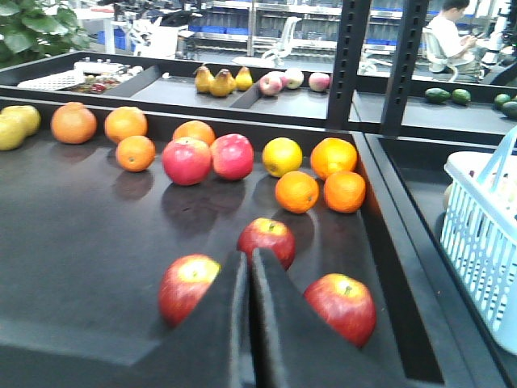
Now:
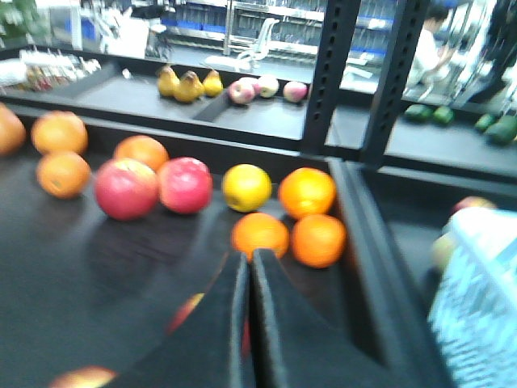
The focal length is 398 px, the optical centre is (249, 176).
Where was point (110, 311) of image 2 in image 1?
[187, 241]
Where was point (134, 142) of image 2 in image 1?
[188, 125]
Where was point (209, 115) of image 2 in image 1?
[243, 104]
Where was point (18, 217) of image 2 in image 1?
[105, 184]
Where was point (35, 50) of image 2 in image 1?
[87, 57]
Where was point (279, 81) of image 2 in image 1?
[303, 72]
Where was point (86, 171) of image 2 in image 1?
[153, 149]
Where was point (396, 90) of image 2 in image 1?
[407, 68]
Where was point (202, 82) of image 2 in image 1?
[234, 77]
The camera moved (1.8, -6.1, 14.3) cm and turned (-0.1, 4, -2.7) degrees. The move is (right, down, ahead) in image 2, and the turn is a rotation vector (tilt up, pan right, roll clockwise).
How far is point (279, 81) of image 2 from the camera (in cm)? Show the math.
Match in image 1: (303, 72)
Lens distortion: small
With the camera's turn undone = (303, 72) rotated by (0.1, -4, 2.7) degrees = (280, 74)
Disparity in y = 74 - 81 = -7 px, too small to triangulate
Depth ≈ 157.1 cm
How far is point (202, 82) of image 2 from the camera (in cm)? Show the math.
Match in image 1: (234, 77)
Lens distortion: small
With the camera's turn undone = (234, 77) rotated by (0.1, -4, 2.7) degrees = (211, 75)
Disparity in x = 211 - 202 = 9 px, too small to triangulate
Depth ≈ 157.8 cm
